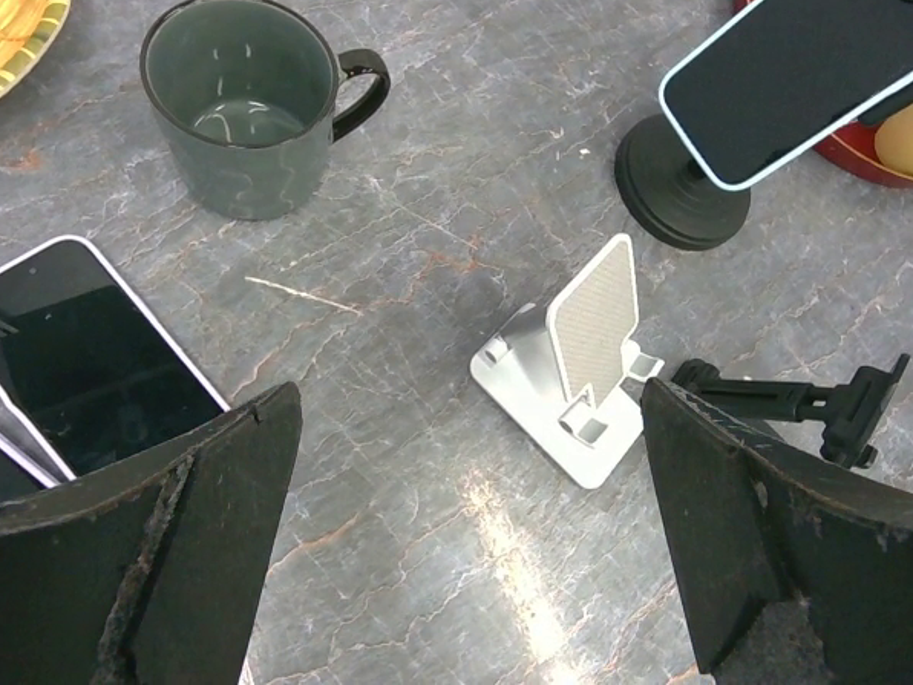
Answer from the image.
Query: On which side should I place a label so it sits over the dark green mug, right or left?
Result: left
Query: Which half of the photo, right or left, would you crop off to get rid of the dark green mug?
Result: left
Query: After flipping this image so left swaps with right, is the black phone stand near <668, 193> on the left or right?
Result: left
